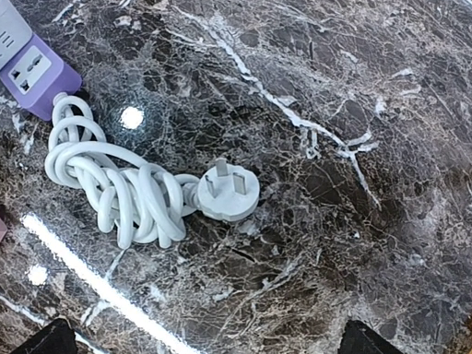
Q: If you had to point to where the purple power strip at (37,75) isn't, would you point right or left of centre?
A: right
Q: Compared with the spot now at the image centre, does the purple power strip slip out of the picture later or earlier when the camera turns left?
A: later
